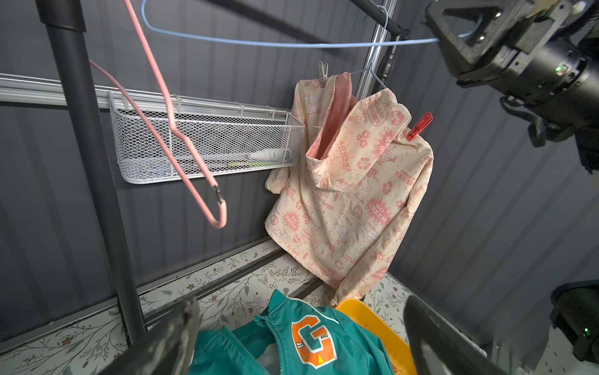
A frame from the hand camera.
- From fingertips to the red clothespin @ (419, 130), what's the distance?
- 17 in from the fingertips.
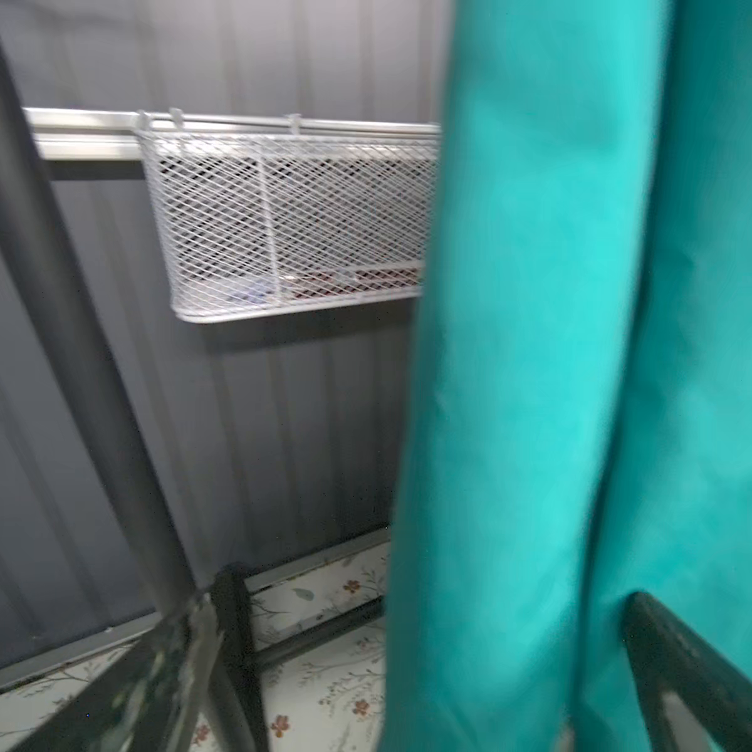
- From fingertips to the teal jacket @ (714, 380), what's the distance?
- 3 in from the fingertips.
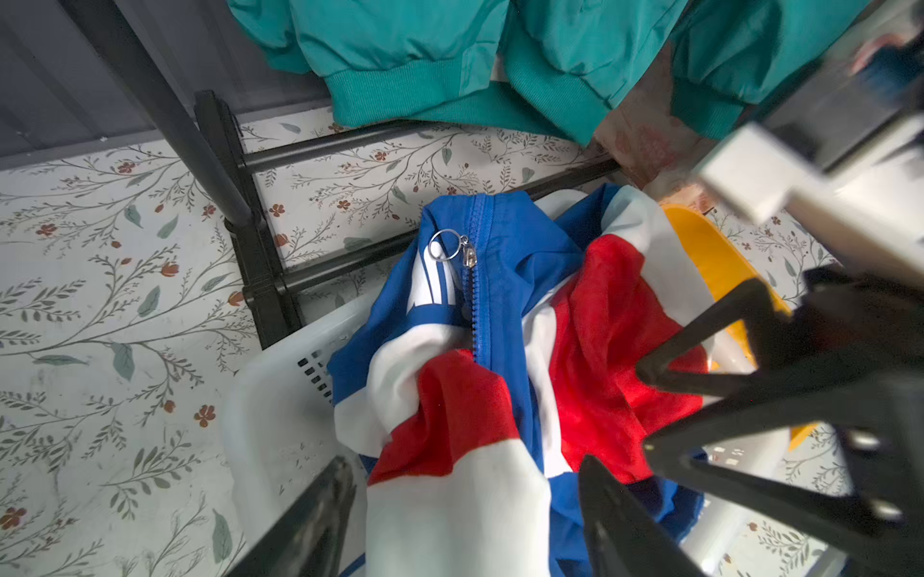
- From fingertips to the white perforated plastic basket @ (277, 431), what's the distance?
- 7 in from the fingertips.
